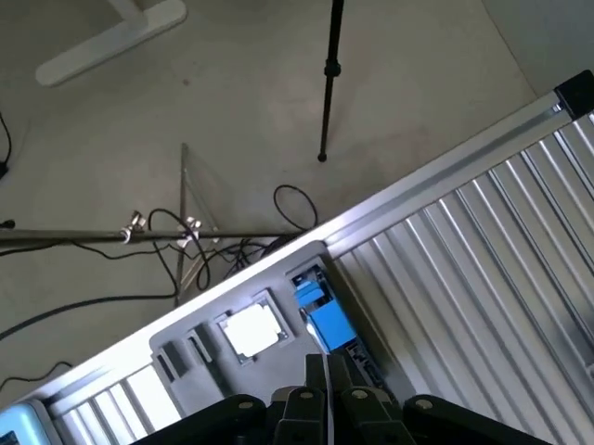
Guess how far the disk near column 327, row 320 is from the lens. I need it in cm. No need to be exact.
Depth: 22 centimetres.

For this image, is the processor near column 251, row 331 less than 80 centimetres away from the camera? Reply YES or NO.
YES

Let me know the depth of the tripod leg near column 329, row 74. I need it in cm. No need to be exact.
78 centimetres or so.

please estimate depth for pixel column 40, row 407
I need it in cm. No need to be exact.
37 centimetres from the camera.

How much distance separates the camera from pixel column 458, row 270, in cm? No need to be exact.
That's 37 centimetres.

